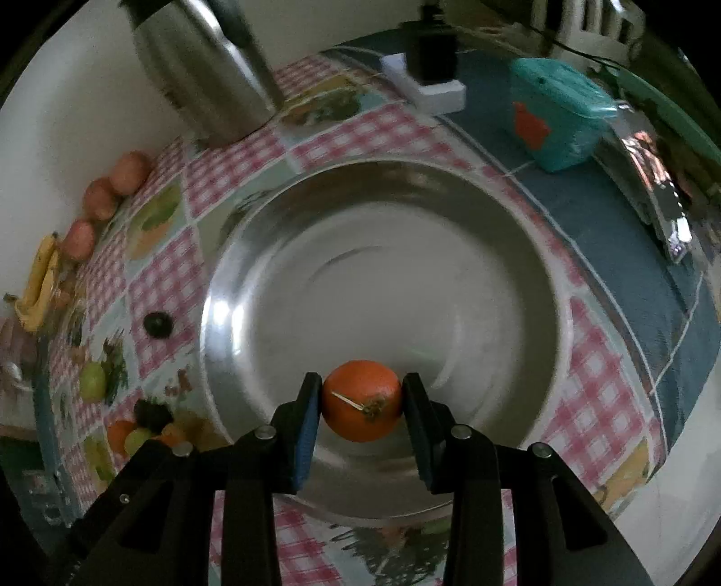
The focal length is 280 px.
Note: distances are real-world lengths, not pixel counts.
Tell me how far it is between the spot at (x=398, y=482) and the spot at (x=266, y=180). Roughly is fine.
Answer: I'd say 266 mm.
What is the distance between the camera and the spot at (x=447, y=367)? Roughly is fine.
Answer: That's 160 mm.
Taking the spot at (x=444, y=224) as the closer one, how much farther is the spot at (x=266, y=180)? Roughly is fine.
Answer: About 51 mm.
Does the gap between the lens and the spot at (x=577, y=252) exceed 74 mm? (Y/N)
Answer: Y
Say the depth of the spot at (x=398, y=482). Roughly is fine.
Answer: Maybe 138 mm.
Check which of the spot at (x=574, y=226) and the spot at (x=437, y=506) is farther from the camera.
Answer: The spot at (x=574, y=226) is further away.
